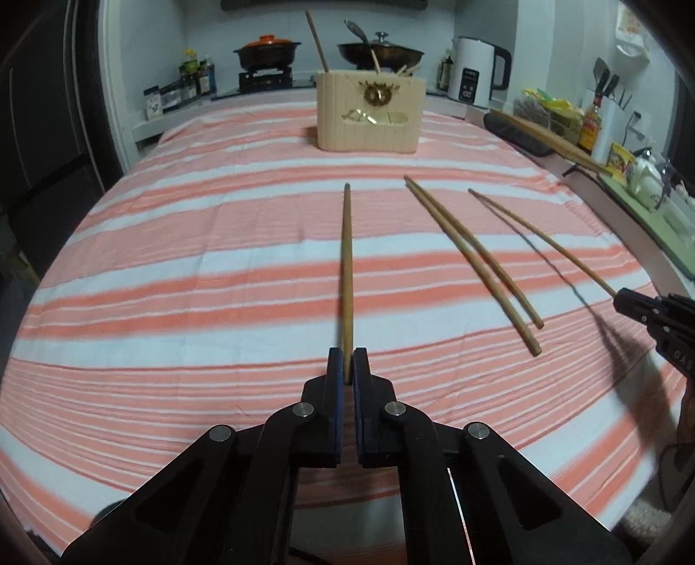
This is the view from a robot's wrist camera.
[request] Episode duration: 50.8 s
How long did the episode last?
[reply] 50.8 seconds
[request] please estimate depth for the holder near (x=369, y=113)
Use centimeters.
[reply] 32.5
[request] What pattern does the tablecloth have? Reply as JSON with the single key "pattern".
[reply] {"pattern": "stripes"}
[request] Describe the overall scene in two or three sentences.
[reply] A black two-fingered gripper reaches over a cloth-covered table in a kitchen, with several thin sticks like chopsticks lying ahead of it and another black gripper at the right edge. A pale box-shaped holder stands at the far end of the table. Behind it, pots and an electric kettle sit on a counter.
[request] How far apart are point (x=225, y=182) and the holder near (x=369, y=113) in real space, point to point in centimeters?
[reply] 22.2
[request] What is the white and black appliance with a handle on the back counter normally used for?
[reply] It is normally used for boiling water.
